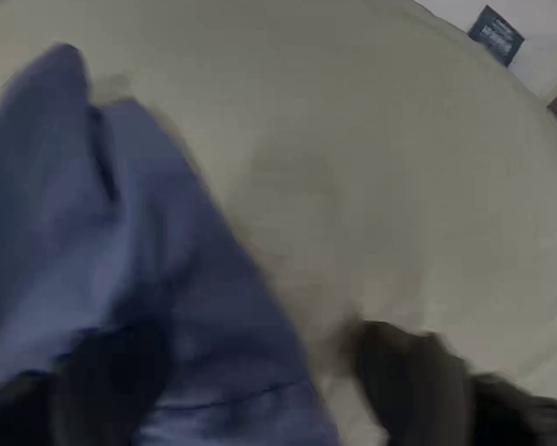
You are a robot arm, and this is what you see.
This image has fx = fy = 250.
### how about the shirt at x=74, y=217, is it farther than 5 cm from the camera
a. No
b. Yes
b

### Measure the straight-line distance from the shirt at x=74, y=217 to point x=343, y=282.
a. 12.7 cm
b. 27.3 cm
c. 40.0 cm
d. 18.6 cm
a

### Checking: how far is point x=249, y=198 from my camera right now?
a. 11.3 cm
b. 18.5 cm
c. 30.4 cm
a

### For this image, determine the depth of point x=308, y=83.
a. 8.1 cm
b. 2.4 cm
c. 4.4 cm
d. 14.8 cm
d

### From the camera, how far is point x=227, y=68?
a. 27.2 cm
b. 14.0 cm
b

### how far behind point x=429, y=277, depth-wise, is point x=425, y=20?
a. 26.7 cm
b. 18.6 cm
b

